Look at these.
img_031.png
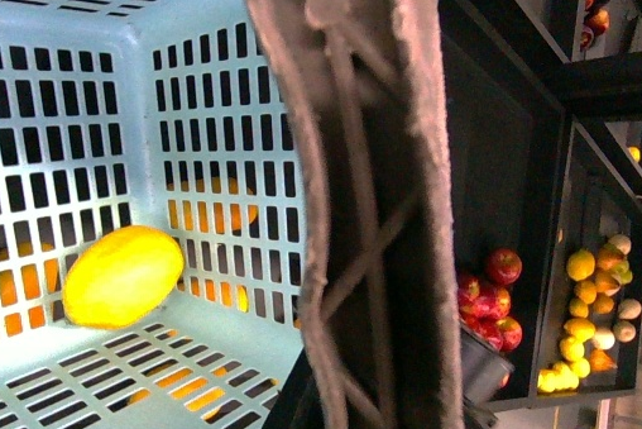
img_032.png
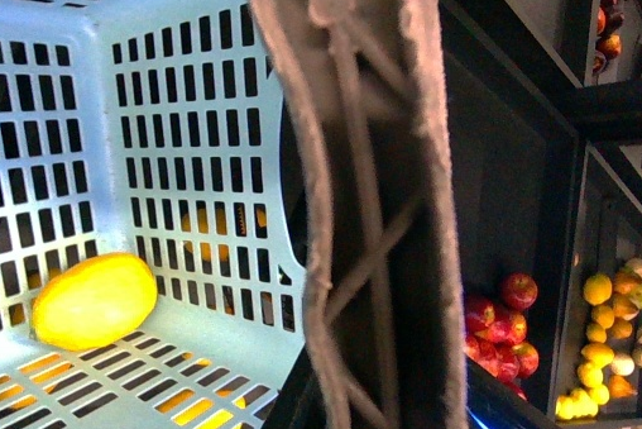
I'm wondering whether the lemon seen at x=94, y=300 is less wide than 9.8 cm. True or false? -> true
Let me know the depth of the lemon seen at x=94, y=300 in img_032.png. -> approximately 30.9 cm
